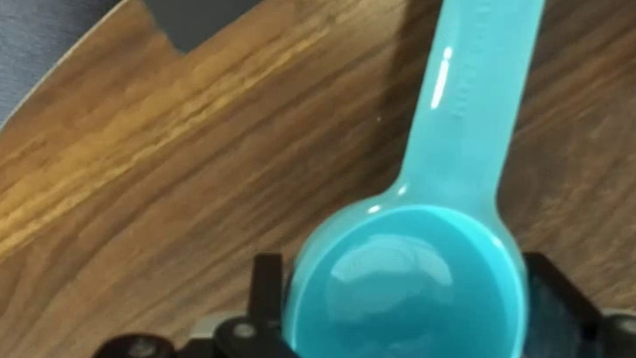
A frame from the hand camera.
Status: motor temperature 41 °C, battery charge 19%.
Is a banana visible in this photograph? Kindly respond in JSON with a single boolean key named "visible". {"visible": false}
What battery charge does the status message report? 19%
How far do you reckon the point at x=176, y=183 is from the measuring cup at pixel x=456, y=159 in mm? 100
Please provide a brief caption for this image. Turquoise scoop above a wooden surface
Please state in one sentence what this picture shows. A glossy turquoise scoop with a handle is seen from above against a brown wood-grain surface, with dark gripper parts along the lower edge of the view.
Which has the lower depth value, the measuring cup at pixel x=456, y=159 or the point at x=176, y=183? measuring cup at pixel x=456, y=159
